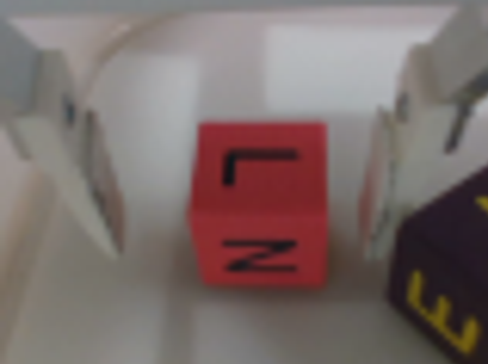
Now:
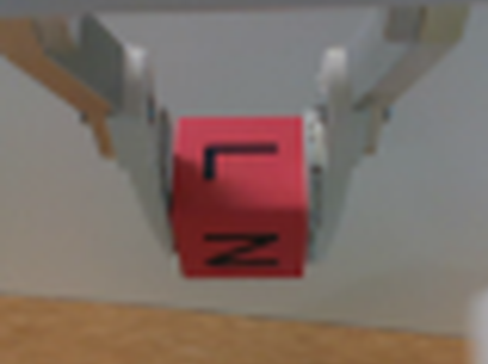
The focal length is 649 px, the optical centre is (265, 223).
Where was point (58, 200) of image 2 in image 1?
out of view
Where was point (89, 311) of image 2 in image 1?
out of view
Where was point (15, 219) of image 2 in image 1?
out of view
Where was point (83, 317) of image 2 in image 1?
out of view
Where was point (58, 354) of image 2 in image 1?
out of view
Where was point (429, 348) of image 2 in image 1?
out of view
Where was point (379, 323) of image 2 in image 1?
out of view
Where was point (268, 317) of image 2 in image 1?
out of view
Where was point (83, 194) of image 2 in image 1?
out of view
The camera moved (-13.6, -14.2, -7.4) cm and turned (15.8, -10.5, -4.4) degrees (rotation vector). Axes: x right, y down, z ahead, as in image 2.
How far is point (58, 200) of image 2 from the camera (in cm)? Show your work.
Same point in image 1: out of view, so can't triangulate
Estimated depth ≈ 46.2 cm
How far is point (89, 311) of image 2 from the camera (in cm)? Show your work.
Same point in image 1: out of view, so can't triangulate
Estimated depth ≈ 50.0 cm
